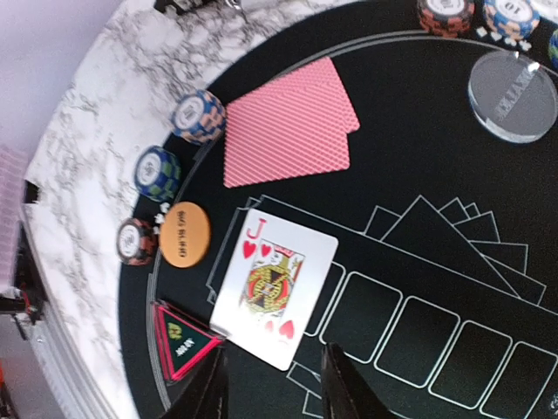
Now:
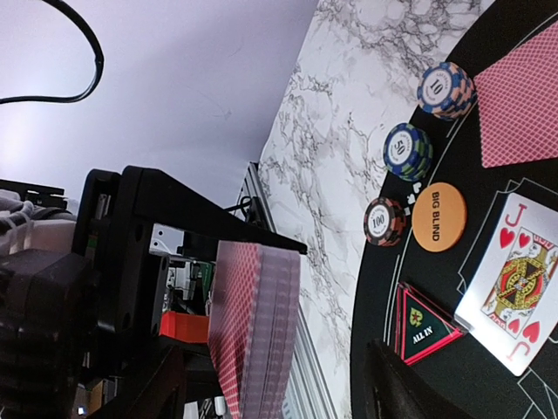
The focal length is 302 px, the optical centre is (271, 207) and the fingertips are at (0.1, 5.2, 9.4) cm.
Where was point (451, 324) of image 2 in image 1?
[208, 333]
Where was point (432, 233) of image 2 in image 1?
[179, 250]
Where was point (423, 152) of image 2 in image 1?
[170, 173]
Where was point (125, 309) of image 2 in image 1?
out of view
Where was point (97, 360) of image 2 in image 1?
out of view
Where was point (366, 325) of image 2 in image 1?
[131, 345]
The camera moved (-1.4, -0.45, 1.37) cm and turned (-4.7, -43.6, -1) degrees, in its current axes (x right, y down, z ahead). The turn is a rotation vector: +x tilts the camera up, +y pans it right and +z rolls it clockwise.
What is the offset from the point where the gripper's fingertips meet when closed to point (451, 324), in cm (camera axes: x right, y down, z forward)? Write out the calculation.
In image 1: (208, 333)
Lens distortion: too large to triangulate
Depth by eye ≈ 15.8 cm
Right of the camera ≈ 11.4 cm
Down from the camera ≈ 7.4 cm
From the fingertips = (right, down, depth) - fingertips = (11.4, 7.4, 15.8) - (0.1, 5.2, 9.4) = (11.3, 2.2, 6.4) cm
If I closed now, would that point be between the fingertips? no
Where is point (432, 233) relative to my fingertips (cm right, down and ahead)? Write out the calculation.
In image 1: (179, 250)
Lens distortion: too large to triangulate
Depth by eye ≈ 19.1 cm
Right of the camera ≈ 11.3 cm
Down from the camera ≈ 1.8 cm
From the fingertips = (right, down, depth) - fingertips = (11.3, 1.8, 19.1) - (0.1, 5.2, 9.4) = (11.2, -3.4, 9.7) cm
If I closed now, would that point be between the fingertips? no
